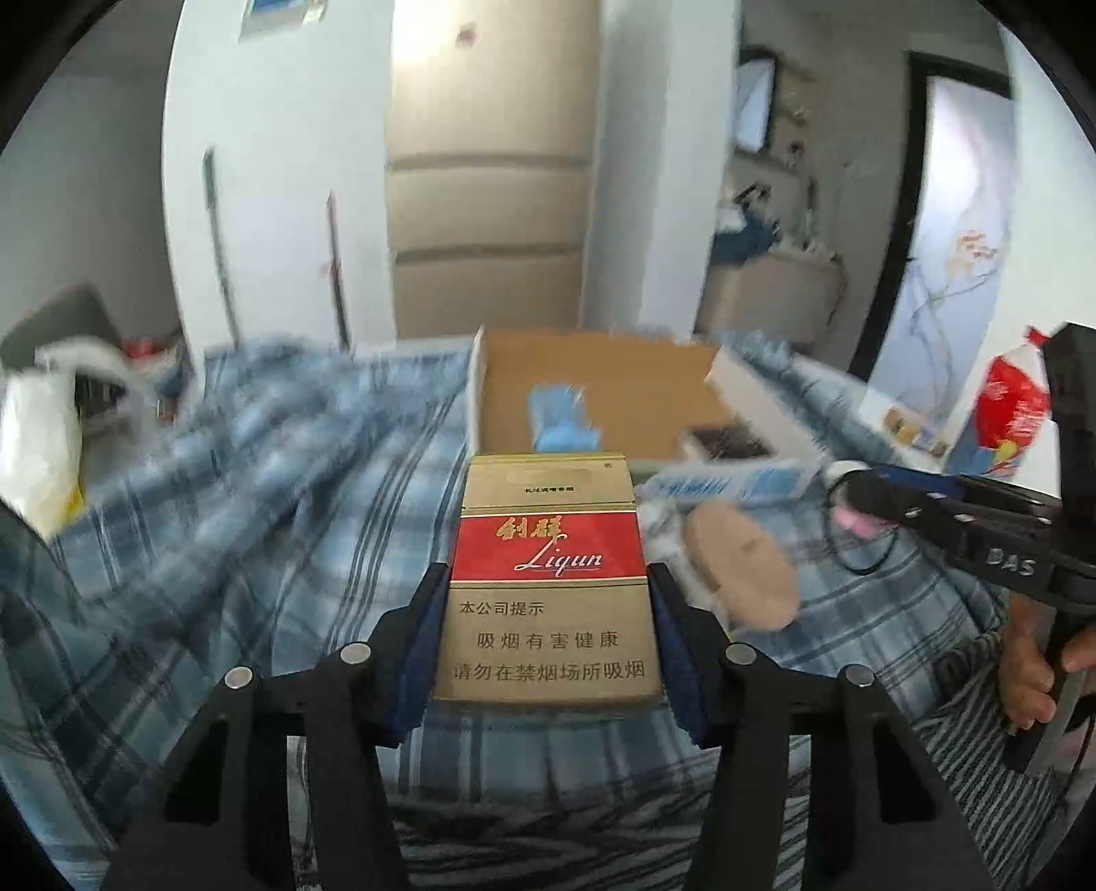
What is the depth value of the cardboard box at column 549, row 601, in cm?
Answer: ~10.6 cm
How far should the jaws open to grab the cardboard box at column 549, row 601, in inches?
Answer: ~2.1 in
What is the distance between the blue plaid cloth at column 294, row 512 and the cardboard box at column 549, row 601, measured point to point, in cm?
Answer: ~18.4 cm
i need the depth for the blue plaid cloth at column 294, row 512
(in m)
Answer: ~0.213 m
